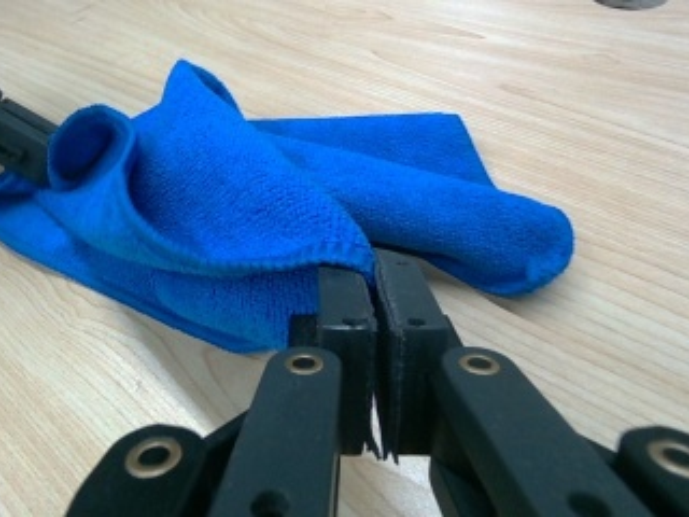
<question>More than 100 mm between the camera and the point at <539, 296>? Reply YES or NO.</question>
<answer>YES.</answer>
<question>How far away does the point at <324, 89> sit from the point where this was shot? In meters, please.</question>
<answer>0.290 m.</answer>
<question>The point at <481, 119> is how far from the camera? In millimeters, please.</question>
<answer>258 mm.</answer>
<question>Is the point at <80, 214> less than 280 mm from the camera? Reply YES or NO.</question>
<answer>YES.</answer>
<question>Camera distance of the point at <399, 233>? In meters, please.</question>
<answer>0.175 m.</answer>
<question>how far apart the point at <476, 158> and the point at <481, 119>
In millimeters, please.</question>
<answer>46 mm.</answer>
